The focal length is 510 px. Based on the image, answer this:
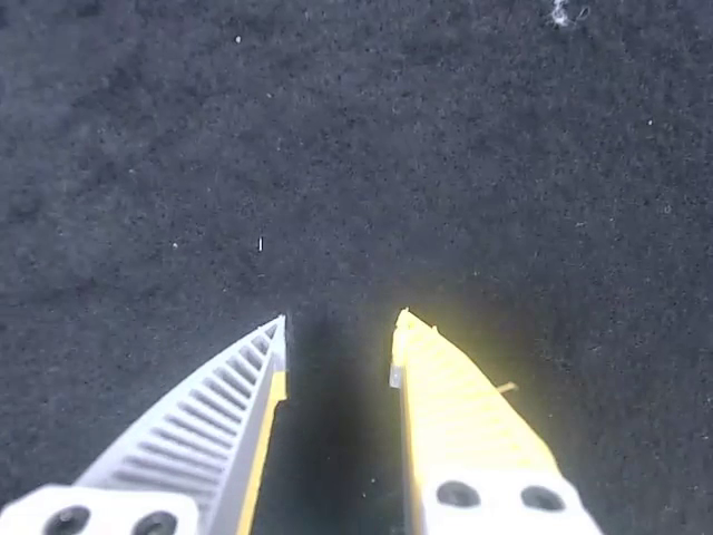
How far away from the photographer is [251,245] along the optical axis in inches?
5.39

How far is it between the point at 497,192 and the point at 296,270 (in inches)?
2.53

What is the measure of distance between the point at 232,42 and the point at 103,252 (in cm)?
6.3

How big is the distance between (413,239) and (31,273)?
0.10 m

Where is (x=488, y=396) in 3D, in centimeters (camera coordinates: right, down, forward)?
(2.8, 2.6, 9.7)

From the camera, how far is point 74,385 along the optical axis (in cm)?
13.0

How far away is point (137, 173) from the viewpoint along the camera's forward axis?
0.425ft

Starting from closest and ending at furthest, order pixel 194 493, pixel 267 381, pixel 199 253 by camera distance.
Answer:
pixel 194 493
pixel 267 381
pixel 199 253

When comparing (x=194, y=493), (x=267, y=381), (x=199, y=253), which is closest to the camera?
(x=194, y=493)

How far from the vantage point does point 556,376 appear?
159mm

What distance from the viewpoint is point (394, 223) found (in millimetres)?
145

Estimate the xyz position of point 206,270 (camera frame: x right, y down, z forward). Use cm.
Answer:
(-3.7, 0.3, 13.5)

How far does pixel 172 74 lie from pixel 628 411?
0.561ft

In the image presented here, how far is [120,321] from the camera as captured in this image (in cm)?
13.2

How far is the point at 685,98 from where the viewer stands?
0.16 m

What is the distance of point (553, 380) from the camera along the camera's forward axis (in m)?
0.16

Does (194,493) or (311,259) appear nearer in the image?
(194,493)

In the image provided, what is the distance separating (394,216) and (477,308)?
3.8 cm

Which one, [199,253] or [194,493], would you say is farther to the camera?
[199,253]

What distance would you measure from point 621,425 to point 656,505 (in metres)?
0.03

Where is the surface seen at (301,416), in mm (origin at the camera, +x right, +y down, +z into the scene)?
(-12, 44, 142)

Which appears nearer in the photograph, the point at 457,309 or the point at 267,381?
the point at 267,381

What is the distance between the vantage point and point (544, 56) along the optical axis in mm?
152
